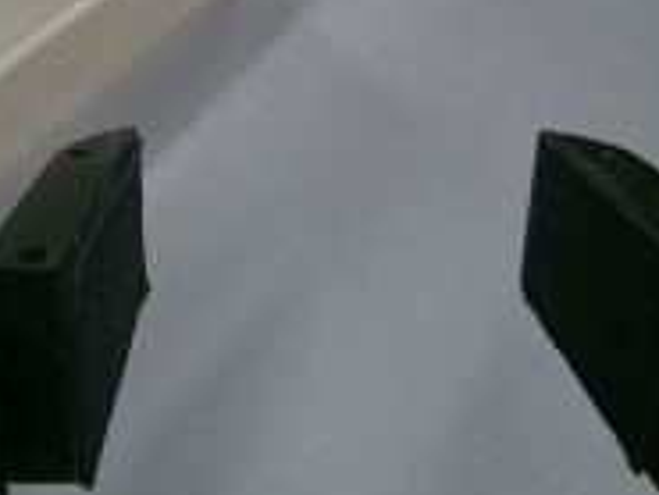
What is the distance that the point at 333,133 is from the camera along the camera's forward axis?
22.0 centimetres

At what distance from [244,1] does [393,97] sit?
0.06m

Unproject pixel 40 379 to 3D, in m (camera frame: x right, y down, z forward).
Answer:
(-0.028, 0.013, 0.074)

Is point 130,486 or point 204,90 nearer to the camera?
point 130,486

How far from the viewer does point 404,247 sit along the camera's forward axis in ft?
0.68

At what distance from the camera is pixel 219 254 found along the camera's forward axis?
0.19 metres

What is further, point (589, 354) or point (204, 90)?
point (204, 90)

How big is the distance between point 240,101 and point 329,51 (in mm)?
38

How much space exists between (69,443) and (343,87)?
0.17 m

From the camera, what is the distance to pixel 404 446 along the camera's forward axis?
181 millimetres

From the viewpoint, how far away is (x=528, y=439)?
0.19 meters

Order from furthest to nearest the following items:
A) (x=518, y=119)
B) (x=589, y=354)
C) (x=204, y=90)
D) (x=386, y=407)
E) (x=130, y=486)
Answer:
(x=518, y=119), (x=204, y=90), (x=386, y=407), (x=130, y=486), (x=589, y=354)

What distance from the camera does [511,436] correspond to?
19.2 cm

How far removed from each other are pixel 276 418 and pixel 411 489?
33 mm

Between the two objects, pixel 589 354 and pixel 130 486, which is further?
pixel 130 486

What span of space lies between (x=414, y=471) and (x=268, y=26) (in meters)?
0.14

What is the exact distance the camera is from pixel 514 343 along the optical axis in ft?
0.68

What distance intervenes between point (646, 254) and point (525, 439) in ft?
0.39

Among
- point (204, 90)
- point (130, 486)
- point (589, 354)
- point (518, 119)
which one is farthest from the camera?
point (518, 119)

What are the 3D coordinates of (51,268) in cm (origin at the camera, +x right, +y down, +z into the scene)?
(-2.6, 0.2, 7.0)

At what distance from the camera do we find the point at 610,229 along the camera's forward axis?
3.54 inches

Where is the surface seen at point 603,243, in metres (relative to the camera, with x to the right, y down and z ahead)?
(0.031, -0.001, 0.092)

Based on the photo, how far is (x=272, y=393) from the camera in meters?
0.18
